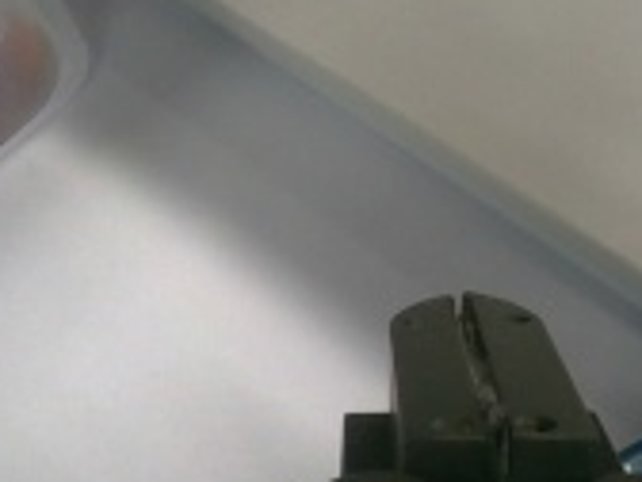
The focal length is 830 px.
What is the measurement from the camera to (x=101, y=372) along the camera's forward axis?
0.18 metres

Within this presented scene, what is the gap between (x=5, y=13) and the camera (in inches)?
7.22

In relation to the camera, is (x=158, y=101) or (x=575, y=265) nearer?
(x=575, y=265)

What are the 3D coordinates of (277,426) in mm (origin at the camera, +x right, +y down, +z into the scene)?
(-9, 39, 172)

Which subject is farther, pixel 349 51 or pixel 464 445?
pixel 349 51

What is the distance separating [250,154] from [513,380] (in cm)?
12.6

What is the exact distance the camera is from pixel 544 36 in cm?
18.9

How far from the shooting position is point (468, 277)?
0.18 metres

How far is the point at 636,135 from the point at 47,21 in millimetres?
132

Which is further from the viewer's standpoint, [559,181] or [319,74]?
[319,74]

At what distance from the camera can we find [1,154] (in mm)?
210

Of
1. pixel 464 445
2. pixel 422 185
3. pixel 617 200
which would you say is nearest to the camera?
pixel 464 445

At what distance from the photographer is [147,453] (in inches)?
6.85

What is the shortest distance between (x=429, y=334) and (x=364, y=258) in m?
0.08

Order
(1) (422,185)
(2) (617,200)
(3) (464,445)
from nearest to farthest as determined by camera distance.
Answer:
1. (3) (464,445)
2. (2) (617,200)
3. (1) (422,185)

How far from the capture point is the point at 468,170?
17.9 cm

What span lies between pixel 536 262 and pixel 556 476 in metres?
0.11

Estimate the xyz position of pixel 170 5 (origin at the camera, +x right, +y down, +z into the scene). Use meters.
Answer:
(-0.039, -0.061, 0.227)

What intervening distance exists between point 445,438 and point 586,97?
0.401ft

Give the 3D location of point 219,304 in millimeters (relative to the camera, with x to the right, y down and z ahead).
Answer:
(-22, 14, 187)

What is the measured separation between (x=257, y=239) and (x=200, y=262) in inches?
0.55

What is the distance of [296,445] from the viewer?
0.17 m

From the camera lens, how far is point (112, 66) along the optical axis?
221 millimetres
